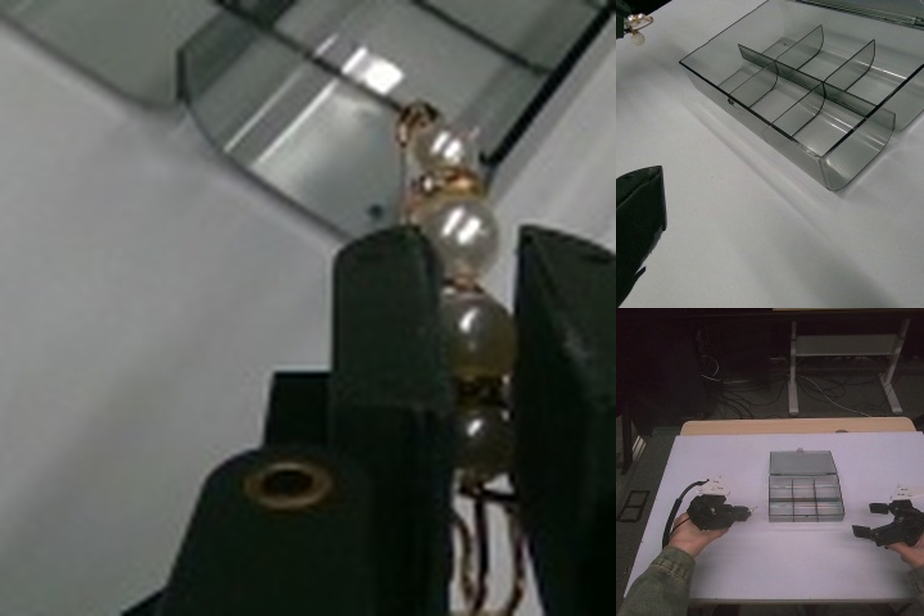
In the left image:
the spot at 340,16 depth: 22.9 cm
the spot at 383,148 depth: 21.5 cm
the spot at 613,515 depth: 7.1 cm
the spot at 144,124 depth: 21.6 cm
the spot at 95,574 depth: 17.5 cm
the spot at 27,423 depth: 18.6 cm
